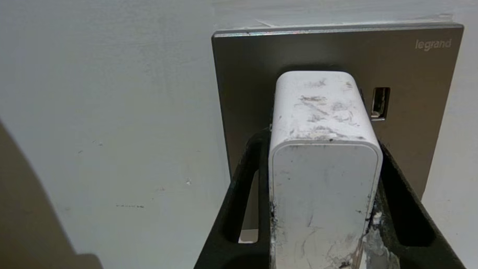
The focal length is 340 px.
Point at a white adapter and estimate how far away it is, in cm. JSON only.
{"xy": [323, 173], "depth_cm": 9.3}
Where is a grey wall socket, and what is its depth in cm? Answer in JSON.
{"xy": [336, 57], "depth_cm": 12.1}
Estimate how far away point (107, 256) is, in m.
0.177
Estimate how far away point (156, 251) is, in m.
0.178
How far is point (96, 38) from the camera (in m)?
0.122
